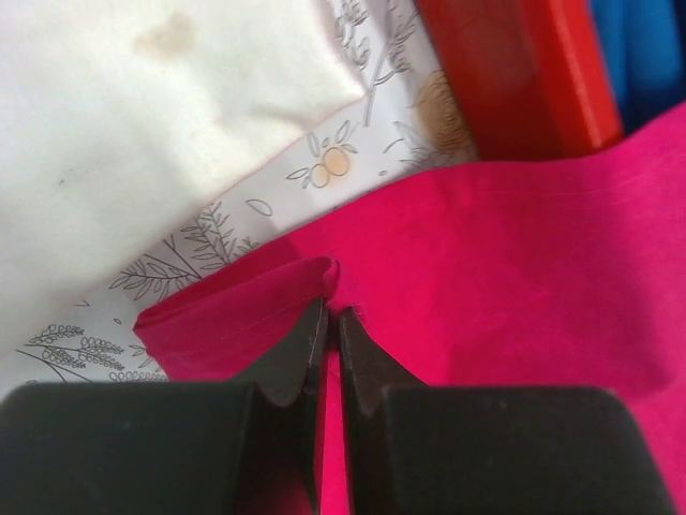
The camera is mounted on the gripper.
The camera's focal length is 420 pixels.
lens-to-spot at (573, 177) distance (mm): 145
the spot at (442, 101) distance from viewpoint (mm): 200
the spot at (199, 219) distance from lens (mm): 163
the spot at (104, 373) z distance from camera (mm): 158
the spot at (526, 135) distance to camera (mm): 167
the spot at (107, 298) depth (from camera) (mm): 154
